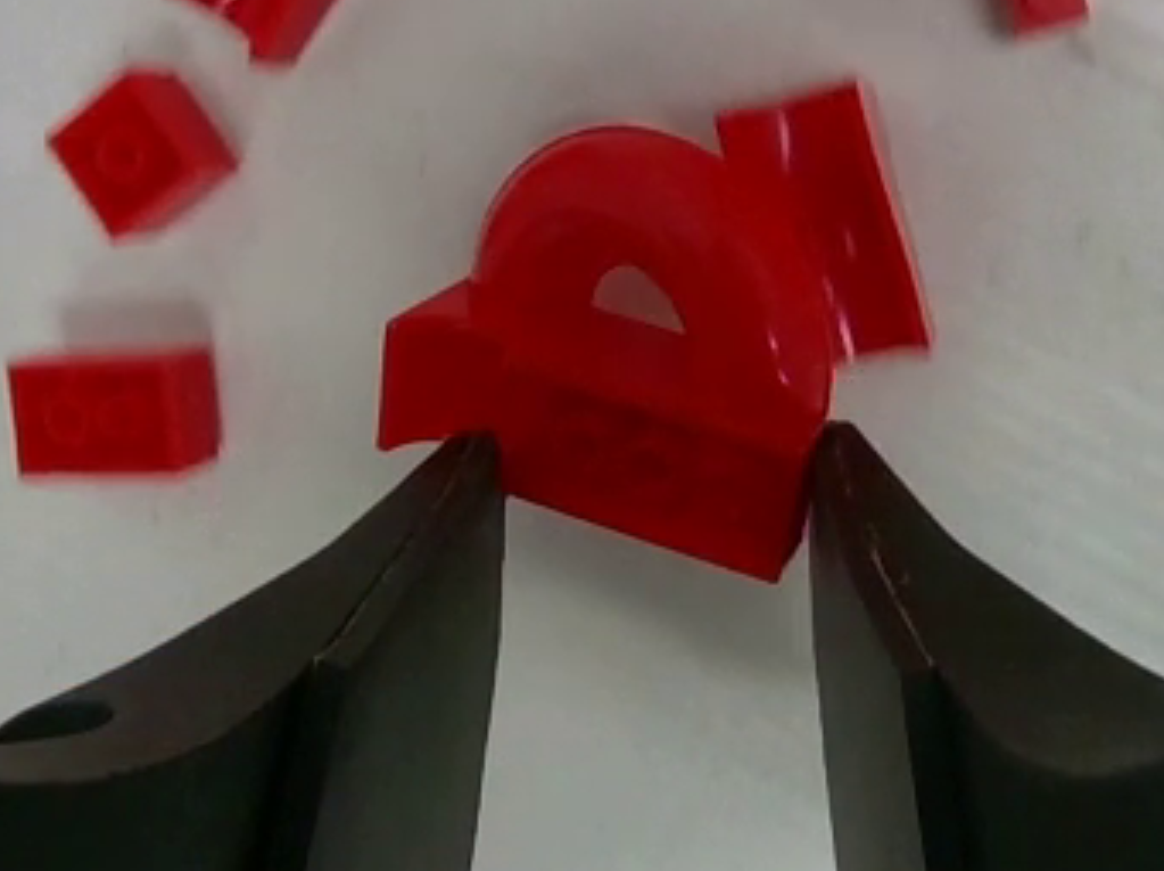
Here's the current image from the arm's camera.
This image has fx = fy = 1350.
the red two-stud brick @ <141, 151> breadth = 0.018 m
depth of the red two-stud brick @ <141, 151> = 0.165 m
